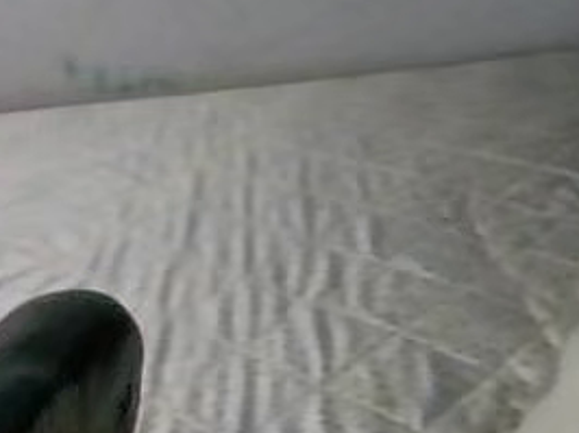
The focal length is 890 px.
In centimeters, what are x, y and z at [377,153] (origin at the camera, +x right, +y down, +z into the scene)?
(11.0, -7.7, 111.0)

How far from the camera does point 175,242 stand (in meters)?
0.960

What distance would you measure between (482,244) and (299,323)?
0.702 feet

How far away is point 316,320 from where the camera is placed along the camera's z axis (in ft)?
2.600

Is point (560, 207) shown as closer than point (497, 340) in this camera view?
No

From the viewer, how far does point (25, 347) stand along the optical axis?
85 millimetres

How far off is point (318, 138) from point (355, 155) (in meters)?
0.082

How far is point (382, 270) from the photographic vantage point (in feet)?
2.816

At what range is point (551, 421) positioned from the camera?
462mm

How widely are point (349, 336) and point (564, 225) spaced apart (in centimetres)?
28.1

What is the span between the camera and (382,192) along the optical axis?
3.323 ft

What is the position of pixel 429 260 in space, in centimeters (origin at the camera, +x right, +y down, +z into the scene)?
(13.7, 4.3, 86.5)

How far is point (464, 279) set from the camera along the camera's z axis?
82.4cm

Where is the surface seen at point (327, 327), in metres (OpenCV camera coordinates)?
(0.034, 0.099, 0.780)

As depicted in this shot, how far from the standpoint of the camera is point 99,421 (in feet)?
0.297

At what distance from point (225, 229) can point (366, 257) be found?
173 millimetres

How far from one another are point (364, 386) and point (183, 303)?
0.223 m

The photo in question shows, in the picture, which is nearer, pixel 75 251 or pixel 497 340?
pixel 497 340

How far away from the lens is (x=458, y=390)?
2.225ft

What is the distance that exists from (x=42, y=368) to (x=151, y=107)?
4.255 feet
